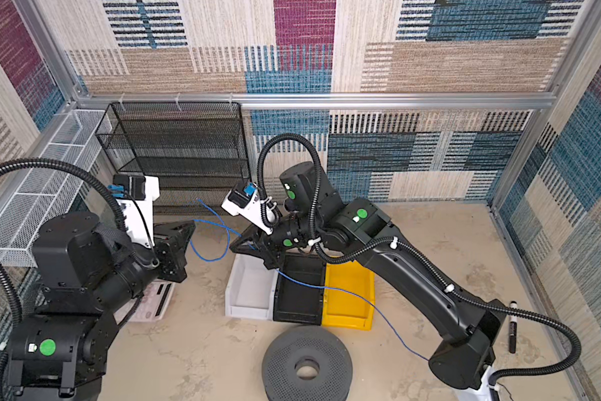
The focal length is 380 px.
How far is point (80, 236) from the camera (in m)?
0.380
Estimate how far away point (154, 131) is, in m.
1.049
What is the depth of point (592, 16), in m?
0.832
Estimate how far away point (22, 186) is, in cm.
73.3
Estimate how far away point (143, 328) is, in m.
0.963
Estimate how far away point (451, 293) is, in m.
0.512
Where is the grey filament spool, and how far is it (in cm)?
(295, 398), 78.4 cm
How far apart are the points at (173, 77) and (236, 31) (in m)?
0.197
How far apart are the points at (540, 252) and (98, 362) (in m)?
1.117
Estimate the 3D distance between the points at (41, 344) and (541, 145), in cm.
120.7
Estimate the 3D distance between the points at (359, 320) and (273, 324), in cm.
21.5
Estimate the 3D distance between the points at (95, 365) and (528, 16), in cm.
106.9
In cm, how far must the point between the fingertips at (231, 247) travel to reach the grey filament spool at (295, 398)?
34.5
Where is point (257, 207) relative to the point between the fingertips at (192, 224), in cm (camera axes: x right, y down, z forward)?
9.8, -2.8, 2.3
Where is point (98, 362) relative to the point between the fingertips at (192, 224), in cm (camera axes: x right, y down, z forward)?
-4.4, 15.4, -18.9
